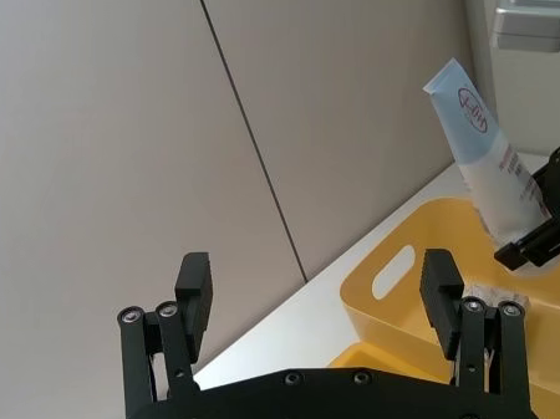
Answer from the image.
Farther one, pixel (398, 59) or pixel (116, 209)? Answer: The farther one is pixel (398, 59).
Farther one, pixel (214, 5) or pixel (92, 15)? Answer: The farther one is pixel (214, 5).
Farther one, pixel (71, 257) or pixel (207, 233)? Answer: The farther one is pixel (207, 233).
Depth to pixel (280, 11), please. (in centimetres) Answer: I'd estimate 55.6 cm.
